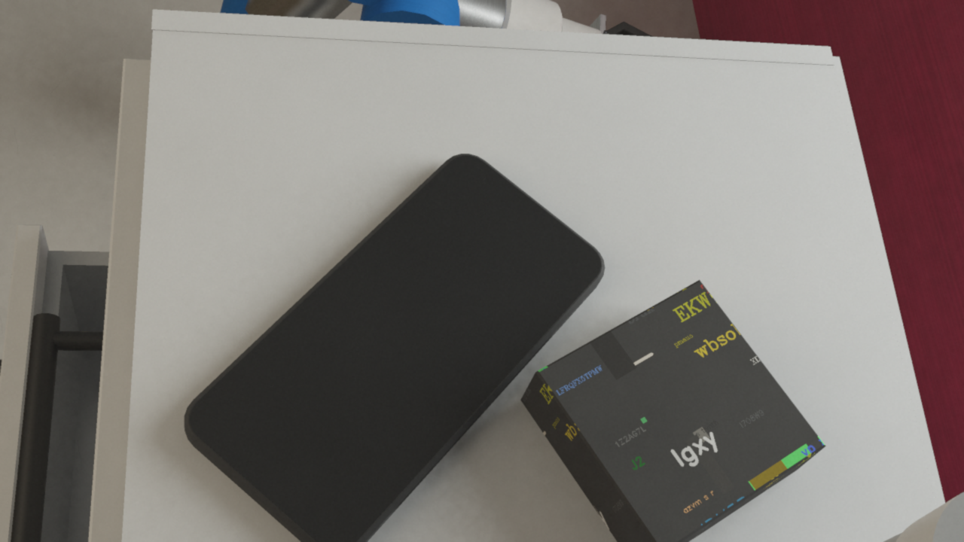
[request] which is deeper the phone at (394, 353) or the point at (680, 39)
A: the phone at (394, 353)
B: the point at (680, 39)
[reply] B
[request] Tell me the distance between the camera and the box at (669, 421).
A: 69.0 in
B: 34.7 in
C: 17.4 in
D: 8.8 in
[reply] C
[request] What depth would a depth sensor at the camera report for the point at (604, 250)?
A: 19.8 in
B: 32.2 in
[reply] A
